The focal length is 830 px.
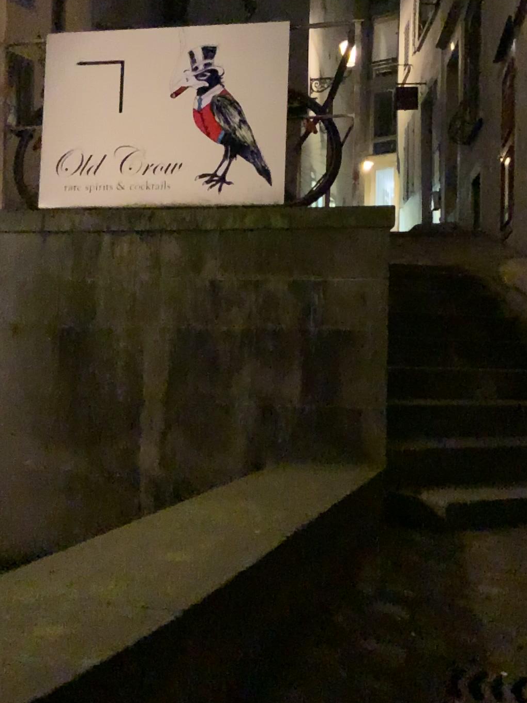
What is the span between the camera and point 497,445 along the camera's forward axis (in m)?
4.45

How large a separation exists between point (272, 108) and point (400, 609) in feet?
7.92

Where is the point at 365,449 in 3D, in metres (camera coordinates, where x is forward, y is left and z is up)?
(3.80, -0.47, -0.45)

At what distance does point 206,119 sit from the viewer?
4.00 meters

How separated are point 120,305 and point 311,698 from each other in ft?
7.87

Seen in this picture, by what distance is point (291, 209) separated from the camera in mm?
3927

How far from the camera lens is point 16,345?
13.4 feet

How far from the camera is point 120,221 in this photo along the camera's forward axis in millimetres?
4027

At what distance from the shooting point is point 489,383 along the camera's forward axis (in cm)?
499

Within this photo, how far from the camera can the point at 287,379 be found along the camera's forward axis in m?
3.85

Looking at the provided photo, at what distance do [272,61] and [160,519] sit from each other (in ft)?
8.13

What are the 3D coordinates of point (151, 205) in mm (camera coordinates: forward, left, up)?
(4018, 545, 714)

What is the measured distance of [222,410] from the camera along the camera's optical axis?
3899 millimetres

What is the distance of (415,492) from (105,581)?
2.31m

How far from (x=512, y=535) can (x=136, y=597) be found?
224 centimetres

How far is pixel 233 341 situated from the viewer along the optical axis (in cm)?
390

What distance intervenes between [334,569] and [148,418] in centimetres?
149

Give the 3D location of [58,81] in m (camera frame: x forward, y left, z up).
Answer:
(4.15, 1.04, 1.37)
